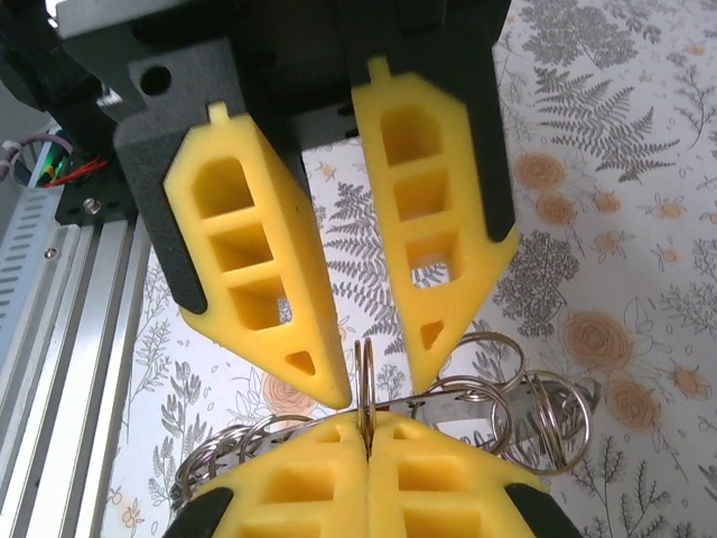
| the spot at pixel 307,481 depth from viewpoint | 7 cm |
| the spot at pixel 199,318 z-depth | 9 cm |
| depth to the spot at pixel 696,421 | 25 cm |
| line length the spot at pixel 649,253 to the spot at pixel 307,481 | 32 cm |
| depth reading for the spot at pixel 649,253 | 30 cm |
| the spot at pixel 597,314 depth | 29 cm |
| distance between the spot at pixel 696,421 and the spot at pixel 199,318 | 28 cm |
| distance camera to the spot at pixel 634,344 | 27 cm |
